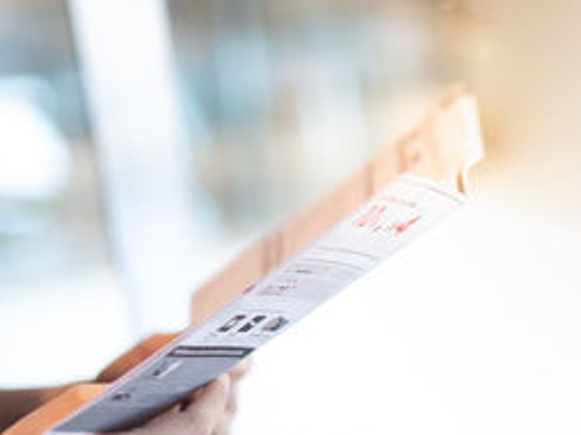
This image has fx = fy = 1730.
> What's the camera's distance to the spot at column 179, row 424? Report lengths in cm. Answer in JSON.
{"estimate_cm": 103}
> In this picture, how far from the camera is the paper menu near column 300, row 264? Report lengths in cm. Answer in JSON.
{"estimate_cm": 96}
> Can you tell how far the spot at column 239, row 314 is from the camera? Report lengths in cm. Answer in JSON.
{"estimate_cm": 98}
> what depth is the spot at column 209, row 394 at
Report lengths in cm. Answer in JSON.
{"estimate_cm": 106}
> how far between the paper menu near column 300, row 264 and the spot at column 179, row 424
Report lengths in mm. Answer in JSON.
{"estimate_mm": 142}
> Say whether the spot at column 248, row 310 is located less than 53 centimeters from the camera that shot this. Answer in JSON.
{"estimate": false}
